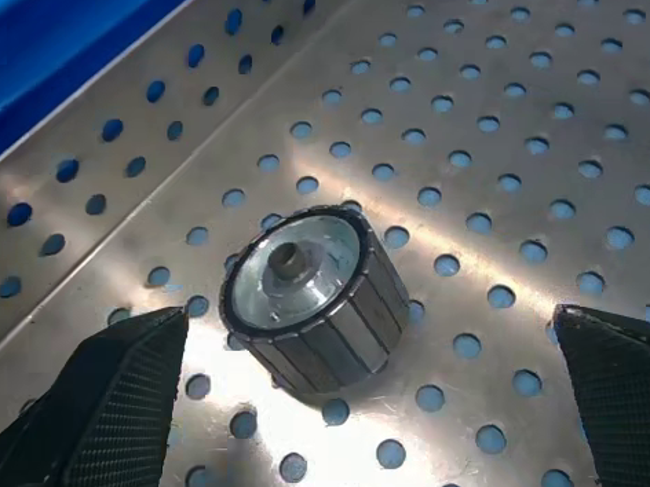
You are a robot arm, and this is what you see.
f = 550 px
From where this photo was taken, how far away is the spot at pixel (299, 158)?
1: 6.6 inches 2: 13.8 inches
1

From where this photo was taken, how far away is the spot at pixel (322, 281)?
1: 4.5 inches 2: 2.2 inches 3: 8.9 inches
1

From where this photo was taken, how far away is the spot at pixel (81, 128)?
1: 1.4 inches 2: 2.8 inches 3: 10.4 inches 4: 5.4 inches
4

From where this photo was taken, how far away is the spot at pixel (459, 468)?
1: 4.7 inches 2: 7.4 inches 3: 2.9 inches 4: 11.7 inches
1

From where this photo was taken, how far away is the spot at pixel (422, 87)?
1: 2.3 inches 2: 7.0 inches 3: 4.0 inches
2

